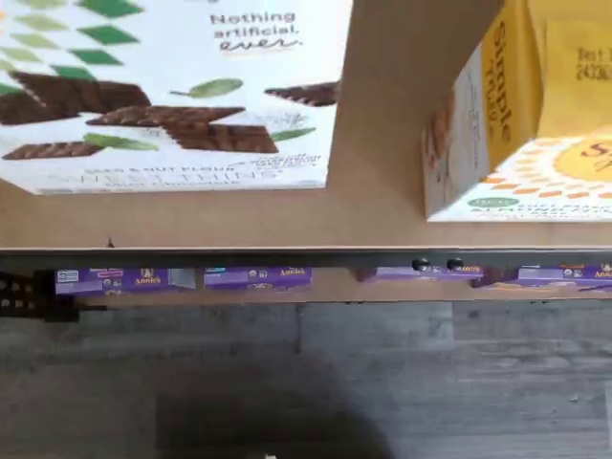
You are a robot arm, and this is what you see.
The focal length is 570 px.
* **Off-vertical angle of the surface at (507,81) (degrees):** 1
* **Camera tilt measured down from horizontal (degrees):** 80
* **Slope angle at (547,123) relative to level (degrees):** 17
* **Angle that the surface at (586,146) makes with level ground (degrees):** 87
